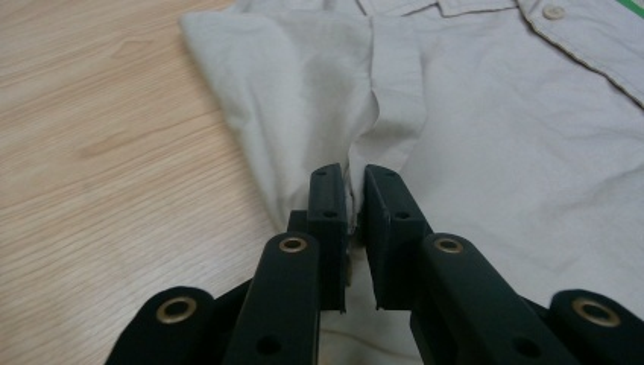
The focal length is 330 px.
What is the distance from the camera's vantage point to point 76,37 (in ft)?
0.588

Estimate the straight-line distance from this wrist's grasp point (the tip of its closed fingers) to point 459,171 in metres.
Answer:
0.053

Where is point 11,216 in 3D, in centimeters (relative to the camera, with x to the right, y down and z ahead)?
(-12.2, 1.3, 12.8)

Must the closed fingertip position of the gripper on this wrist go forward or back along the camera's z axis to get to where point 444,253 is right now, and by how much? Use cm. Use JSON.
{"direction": "back", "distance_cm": 4.1}

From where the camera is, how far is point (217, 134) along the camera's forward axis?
0.476 feet

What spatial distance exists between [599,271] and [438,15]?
0.147 meters

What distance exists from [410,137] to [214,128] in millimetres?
85

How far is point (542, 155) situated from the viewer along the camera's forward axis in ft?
0.456

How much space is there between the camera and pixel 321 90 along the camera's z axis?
0.154 m

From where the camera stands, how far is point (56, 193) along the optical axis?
5.24 inches

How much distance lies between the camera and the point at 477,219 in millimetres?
126

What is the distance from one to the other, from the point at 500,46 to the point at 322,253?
158 millimetres

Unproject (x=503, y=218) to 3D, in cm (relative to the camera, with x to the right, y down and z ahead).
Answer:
(7.0, 1.4, 12.6)

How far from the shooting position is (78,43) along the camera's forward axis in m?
0.177

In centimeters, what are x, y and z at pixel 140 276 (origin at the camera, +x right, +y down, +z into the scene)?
(-6.5, 3.3, 11.7)

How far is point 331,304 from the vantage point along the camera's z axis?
82 millimetres

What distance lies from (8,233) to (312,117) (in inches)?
4.99

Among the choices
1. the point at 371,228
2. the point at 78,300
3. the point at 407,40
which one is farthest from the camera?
the point at 407,40

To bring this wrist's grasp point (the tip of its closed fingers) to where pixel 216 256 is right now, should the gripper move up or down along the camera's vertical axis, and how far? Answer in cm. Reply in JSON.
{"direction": "down", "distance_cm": 2.5}

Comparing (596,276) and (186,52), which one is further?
(186,52)

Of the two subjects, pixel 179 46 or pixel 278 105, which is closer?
pixel 278 105

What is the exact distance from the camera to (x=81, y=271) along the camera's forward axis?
0.388 ft

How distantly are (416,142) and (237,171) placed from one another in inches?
2.89

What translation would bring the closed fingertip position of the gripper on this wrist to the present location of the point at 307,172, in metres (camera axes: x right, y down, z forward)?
(-0.015, -0.006, 0.010)

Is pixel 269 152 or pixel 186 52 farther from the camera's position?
pixel 186 52

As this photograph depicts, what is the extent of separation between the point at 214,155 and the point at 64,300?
0.241 ft

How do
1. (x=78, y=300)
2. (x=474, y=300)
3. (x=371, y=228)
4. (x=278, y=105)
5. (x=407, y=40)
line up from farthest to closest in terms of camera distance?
(x=407, y=40) > (x=278, y=105) > (x=78, y=300) > (x=371, y=228) > (x=474, y=300)
